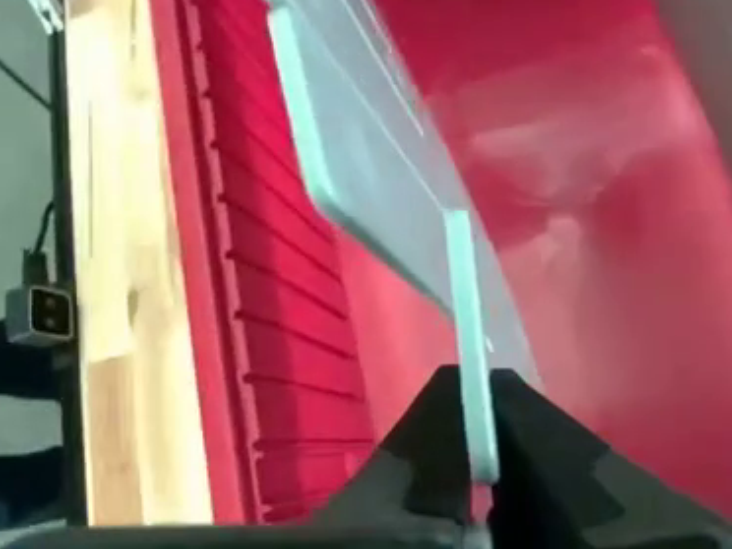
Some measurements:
Need depth of the spot at pixel column 656, row 376 from the camera. In mm, please. -> 409
Which is farther from the spot the photo was taken from, the spot at pixel column 394, row 329 or the spot at pixel column 581, row 475? -> spot at pixel column 394, row 329
Out of the spot at pixel column 191, row 475 and the spot at pixel column 264, row 341, which one is the farther away? -> spot at pixel column 191, row 475
